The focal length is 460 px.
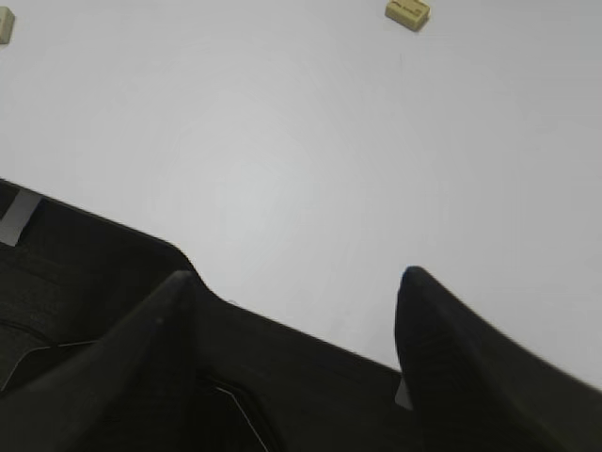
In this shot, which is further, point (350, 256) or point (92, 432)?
point (350, 256)

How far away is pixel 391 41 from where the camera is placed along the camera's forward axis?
38.7 centimetres

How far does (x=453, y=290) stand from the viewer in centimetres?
31.1

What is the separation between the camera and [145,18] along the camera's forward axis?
40.4 centimetres

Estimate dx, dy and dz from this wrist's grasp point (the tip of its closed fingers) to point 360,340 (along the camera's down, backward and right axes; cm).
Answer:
(6.0, -18.1, 3.9)

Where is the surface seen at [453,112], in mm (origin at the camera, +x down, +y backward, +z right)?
(-75, -361, 117)

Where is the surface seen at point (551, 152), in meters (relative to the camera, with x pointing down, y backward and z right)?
(-0.042, -0.346, 0.185)

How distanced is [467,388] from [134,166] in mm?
323

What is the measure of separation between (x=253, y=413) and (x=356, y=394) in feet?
0.696

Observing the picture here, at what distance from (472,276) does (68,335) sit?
0.933 metres

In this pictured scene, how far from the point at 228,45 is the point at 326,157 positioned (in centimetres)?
13.4

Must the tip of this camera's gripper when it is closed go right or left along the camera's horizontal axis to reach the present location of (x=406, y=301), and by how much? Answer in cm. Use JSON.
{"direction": "right", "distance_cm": 2.6}

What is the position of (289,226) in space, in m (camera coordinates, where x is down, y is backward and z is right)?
(0.013, -0.332, -0.010)

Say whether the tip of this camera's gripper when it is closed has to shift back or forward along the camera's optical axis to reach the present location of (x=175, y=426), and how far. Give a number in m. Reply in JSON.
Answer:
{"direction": "back", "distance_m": 0.018}

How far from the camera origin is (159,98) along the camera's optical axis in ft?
1.227

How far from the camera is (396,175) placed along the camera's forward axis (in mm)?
343

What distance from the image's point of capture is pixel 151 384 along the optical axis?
0.287ft

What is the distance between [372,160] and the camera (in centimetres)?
34.8

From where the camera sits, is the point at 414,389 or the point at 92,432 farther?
the point at 414,389

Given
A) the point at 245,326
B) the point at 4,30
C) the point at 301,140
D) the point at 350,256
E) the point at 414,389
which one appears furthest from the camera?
the point at 245,326

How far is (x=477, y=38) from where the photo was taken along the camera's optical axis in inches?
15.18

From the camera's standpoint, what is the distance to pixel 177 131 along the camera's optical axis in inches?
14.28

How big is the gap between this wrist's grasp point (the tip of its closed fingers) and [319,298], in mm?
195

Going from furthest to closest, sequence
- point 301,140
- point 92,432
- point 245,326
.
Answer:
point 245,326 → point 301,140 → point 92,432

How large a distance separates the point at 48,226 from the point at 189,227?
897 millimetres

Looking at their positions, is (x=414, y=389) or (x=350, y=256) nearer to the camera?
(x=414, y=389)

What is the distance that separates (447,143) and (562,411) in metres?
0.308
